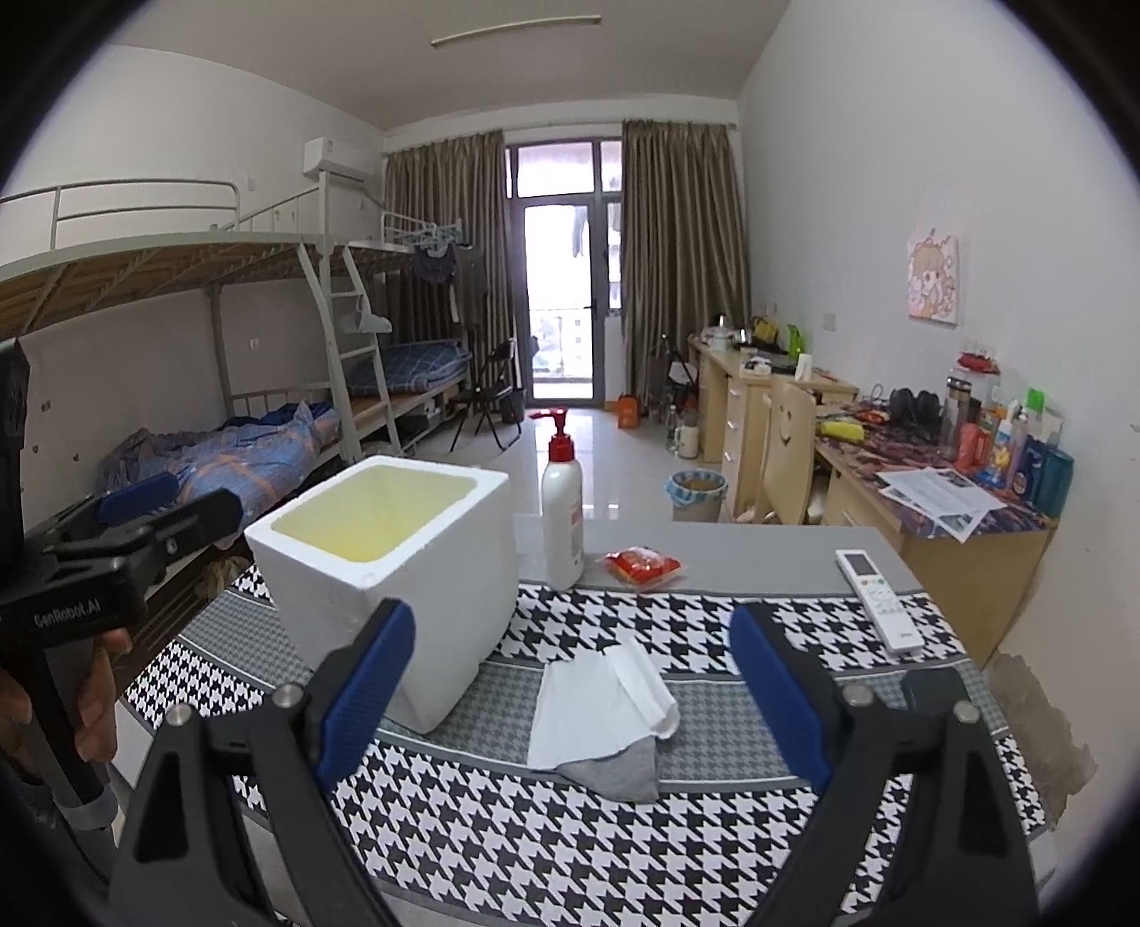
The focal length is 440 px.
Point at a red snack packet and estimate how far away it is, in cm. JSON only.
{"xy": [639, 567], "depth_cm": 48.1}
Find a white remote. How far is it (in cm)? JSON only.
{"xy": [900, 635], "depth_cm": 33.8}
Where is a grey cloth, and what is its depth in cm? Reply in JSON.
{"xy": [623, 777], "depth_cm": 25.4}
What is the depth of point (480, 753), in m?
0.29
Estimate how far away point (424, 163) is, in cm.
316.9
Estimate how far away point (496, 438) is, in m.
3.21
